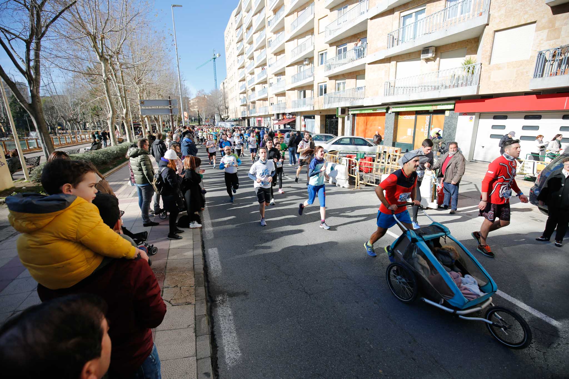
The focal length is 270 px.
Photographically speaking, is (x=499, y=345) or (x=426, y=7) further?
(x=426, y=7)

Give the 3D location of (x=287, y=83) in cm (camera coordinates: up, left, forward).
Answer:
(1387, -38, 3500)

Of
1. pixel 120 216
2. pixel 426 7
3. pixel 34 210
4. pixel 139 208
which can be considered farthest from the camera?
pixel 426 7

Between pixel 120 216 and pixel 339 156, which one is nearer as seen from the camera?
pixel 120 216

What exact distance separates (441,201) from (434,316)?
5131 millimetres

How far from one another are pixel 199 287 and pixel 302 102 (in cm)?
3006

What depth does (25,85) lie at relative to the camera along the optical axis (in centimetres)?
892

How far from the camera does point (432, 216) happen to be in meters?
6.87

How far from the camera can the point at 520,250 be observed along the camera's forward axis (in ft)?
16.0

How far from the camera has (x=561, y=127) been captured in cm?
1171

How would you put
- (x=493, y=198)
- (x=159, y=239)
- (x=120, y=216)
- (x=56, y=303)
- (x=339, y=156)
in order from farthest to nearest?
(x=339, y=156)
(x=159, y=239)
(x=493, y=198)
(x=120, y=216)
(x=56, y=303)

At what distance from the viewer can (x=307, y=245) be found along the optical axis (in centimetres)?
518

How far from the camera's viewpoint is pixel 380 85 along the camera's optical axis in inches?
776

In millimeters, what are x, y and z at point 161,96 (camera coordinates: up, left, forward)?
(14377, 18976, 41031)

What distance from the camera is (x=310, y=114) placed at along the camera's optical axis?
105ft

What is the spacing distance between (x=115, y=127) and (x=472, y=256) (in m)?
63.9

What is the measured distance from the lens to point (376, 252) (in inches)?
193

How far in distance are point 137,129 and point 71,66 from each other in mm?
35858

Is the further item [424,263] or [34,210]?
[424,263]

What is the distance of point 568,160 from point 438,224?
311 centimetres

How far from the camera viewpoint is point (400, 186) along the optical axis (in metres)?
4.25

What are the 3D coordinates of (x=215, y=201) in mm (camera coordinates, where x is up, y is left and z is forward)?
(-390, 2161, 8305)

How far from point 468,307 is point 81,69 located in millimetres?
22916
